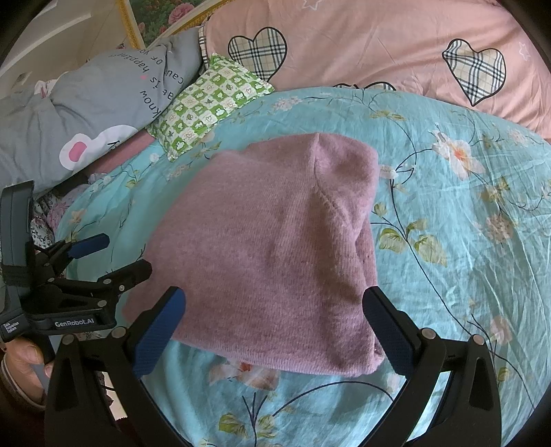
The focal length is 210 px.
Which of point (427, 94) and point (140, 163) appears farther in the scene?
point (140, 163)

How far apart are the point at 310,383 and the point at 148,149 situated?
65.3cm

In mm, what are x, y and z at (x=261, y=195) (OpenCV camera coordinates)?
(-11, -30, 197)

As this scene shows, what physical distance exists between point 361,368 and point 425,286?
0.104 m

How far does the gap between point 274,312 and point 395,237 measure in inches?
5.76

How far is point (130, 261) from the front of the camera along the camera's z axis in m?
0.259

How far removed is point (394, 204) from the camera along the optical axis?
22.2 cm

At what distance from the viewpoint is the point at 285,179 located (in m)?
0.210

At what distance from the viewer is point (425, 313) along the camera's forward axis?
0.450ft

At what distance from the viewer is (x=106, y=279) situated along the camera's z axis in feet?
0.395

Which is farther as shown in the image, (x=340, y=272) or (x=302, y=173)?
(x=302, y=173)

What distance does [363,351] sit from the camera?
0.106 metres

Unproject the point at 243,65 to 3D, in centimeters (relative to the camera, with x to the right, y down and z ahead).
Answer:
(-9.0, -50.2, 51.1)

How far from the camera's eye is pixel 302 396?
11.9 cm

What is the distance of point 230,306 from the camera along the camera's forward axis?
0.479ft

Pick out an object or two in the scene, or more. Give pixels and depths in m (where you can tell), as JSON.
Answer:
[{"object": "purple sweater", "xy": [276, 248], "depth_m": 0.153}, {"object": "grey pillow", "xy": [86, 113]}]

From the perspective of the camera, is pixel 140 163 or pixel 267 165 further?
pixel 140 163

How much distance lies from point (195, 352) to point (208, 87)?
64.0cm
